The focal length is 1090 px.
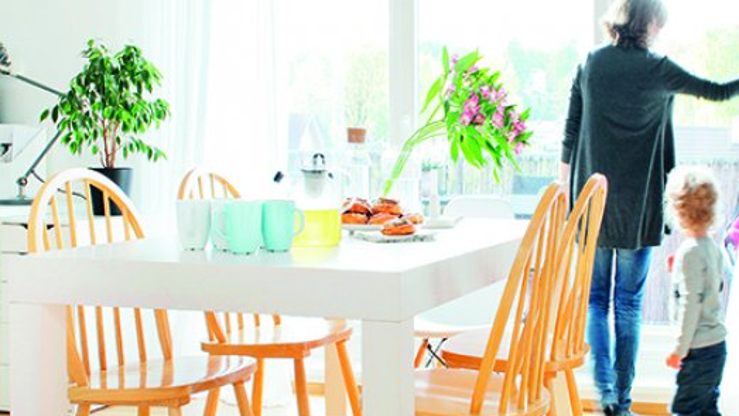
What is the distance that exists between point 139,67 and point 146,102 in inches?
5.5

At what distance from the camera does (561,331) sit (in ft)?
8.25

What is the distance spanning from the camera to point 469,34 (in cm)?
437

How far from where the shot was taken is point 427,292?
1.91m

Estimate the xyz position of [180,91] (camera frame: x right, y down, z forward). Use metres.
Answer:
(-0.75, -0.46, 4.43)

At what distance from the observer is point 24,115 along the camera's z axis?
4.78m

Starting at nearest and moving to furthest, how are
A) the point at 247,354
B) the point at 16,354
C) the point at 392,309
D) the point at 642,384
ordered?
the point at 392,309 < the point at 16,354 < the point at 247,354 < the point at 642,384

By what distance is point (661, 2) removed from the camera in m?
3.56

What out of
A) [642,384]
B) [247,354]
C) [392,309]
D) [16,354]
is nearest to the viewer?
[392,309]

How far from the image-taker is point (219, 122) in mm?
4403

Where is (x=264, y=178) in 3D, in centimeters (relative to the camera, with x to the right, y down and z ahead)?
(-41, -11, 435)

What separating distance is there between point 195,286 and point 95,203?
251 cm

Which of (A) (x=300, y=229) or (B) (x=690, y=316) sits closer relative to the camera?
(A) (x=300, y=229)

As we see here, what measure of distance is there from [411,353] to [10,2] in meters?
3.57

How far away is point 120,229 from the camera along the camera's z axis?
4.26 meters

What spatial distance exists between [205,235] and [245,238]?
0.12 m

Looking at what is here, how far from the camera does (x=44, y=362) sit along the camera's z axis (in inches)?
82.7

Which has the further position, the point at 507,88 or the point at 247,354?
the point at 507,88

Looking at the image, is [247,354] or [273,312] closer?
[273,312]

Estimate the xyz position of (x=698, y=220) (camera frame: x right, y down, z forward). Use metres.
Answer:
(0.92, 0.03, 3.01)

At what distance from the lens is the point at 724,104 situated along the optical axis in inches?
161

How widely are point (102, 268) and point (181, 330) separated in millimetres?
2474

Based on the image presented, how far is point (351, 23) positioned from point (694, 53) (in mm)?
1370
